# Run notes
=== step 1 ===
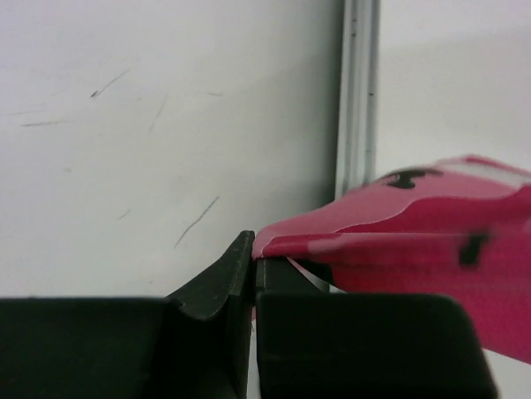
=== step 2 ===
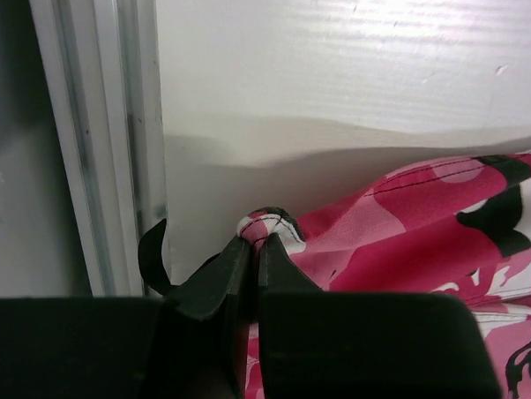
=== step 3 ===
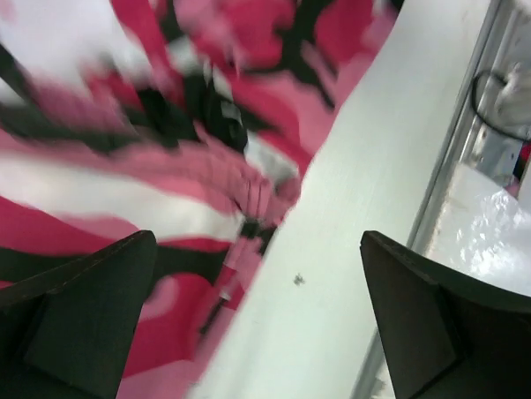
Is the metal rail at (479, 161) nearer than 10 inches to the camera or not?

nope

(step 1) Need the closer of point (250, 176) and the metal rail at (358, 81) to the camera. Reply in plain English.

Point (250, 176), I think.

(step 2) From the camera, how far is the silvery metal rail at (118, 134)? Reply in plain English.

Depth: 7.4 inches.

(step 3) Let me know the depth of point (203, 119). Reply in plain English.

Point (203, 119) sits about 10.6 inches away.

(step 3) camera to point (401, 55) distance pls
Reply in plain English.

Maybe 14.0 inches.

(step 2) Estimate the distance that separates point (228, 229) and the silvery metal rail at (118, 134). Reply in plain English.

My estimate is 3.4 inches.

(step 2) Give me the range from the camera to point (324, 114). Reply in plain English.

Maybe 7.2 inches.

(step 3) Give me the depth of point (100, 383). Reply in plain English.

Point (100, 383) sits about 4.0 inches away.

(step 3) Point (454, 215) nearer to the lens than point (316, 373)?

nope

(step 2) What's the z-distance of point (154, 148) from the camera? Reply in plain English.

About 7.4 inches from the camera.

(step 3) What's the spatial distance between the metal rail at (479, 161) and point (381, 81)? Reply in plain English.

The distance is about 6.9 inches.

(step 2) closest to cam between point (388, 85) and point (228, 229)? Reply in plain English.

It looks like point (388, 85) is nearer.

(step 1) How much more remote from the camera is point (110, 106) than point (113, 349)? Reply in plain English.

Something like 8.7 inches.

